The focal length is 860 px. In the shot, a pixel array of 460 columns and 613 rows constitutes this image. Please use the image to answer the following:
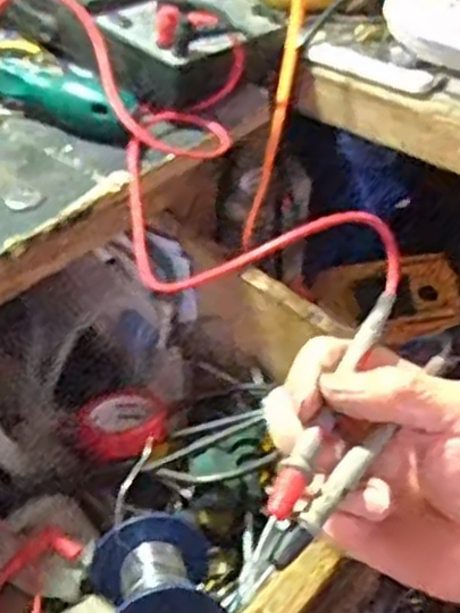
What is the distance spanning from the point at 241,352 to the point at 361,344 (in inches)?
8.17

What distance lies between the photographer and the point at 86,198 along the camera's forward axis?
0.461 metres

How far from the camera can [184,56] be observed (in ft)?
1.639

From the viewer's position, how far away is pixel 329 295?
740mm

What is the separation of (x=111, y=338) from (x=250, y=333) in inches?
3.60

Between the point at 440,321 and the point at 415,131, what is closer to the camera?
the point at 415,131

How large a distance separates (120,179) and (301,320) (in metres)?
0.142

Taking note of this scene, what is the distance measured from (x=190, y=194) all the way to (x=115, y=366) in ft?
0.453

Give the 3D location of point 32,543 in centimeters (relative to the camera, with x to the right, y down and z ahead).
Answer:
(-10.9, 13.1, 46.1)

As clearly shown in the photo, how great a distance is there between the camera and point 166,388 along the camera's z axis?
56.3 centimetres

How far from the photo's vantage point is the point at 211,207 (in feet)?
2.071

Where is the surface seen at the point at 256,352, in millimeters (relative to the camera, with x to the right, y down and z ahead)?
(17, 31, 573)

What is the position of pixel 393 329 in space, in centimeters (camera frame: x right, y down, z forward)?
(16.5, 2.4, 88.1)

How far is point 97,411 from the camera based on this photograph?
21.15 inches

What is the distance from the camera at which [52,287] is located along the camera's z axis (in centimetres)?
55.9

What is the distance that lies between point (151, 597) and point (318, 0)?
0.416 metres

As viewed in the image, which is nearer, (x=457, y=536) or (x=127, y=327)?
(x=457, y=536)

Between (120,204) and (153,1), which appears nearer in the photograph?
(120,204)

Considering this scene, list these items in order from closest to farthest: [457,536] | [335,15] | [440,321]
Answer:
[457,536] → [335,15] → [440,321]

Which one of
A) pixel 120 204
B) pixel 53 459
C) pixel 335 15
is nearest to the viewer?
pixel 120 204

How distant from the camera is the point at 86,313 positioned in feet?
1.838

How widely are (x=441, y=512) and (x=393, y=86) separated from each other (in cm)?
29.6

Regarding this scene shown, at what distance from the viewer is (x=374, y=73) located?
0.562 meters
